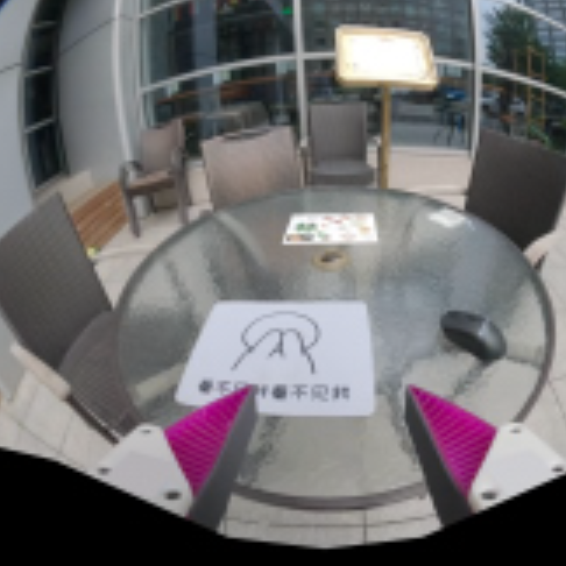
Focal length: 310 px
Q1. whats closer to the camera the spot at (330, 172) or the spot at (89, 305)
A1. spot at (89, 305)

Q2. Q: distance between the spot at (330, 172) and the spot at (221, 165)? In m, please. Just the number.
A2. 1.04

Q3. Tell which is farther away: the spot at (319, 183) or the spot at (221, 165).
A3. spot at (319, 183)

